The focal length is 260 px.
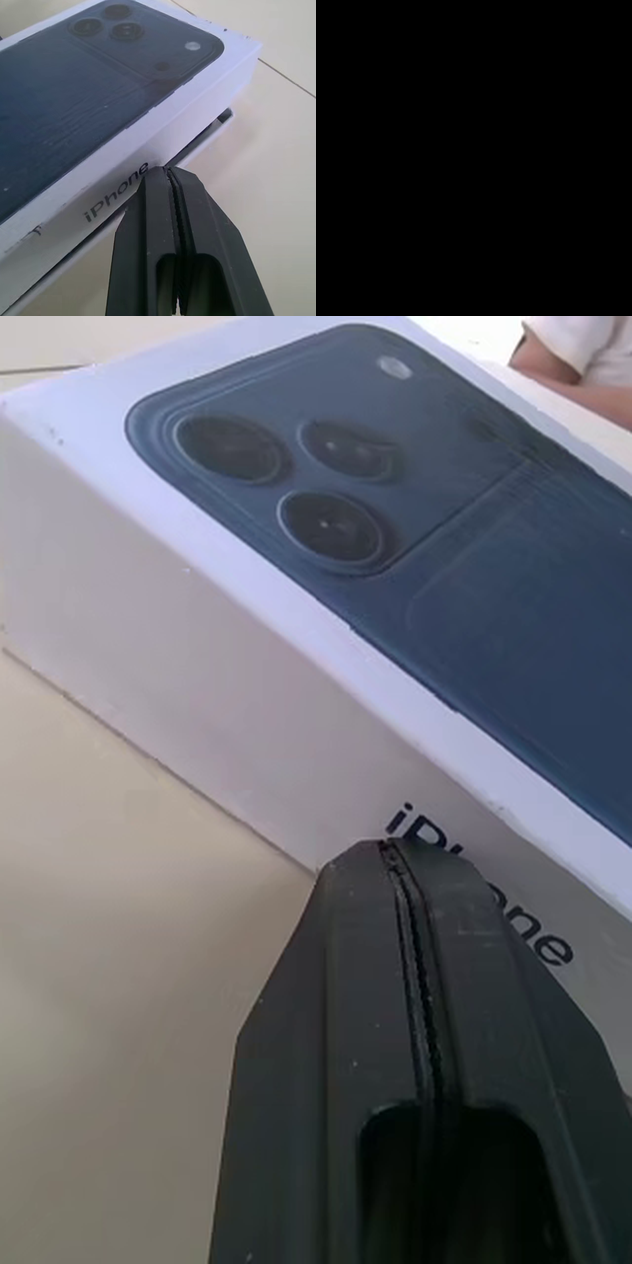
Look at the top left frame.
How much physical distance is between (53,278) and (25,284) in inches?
0.73

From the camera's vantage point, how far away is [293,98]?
0.187 m

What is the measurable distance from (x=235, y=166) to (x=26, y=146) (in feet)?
0.362

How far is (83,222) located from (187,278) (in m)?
0.040

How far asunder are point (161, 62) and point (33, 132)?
0.057 m

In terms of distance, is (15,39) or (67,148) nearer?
(67,148)

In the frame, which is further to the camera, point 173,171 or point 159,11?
point 159,11

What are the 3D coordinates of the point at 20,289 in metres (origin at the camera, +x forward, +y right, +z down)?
(0.079, -0.044, 0.042)

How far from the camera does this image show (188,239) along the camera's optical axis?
2.41 inches

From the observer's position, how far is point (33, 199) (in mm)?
71

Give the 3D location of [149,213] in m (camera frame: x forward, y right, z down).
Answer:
(0.067, -0.002, 0.014)

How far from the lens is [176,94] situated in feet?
0.310

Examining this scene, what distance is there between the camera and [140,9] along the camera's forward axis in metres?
0.129

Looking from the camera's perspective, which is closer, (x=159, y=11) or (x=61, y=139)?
(x=61, y=139)

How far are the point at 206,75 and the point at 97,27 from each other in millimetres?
60

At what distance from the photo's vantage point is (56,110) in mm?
90

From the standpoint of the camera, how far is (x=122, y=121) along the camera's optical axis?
0.087 meters

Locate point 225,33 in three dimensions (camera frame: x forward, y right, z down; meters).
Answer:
(0.117, 0.030, -0.056)

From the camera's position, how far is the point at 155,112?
89 mm

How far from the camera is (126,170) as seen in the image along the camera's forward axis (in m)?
0.085

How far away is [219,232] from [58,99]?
0.071 meters
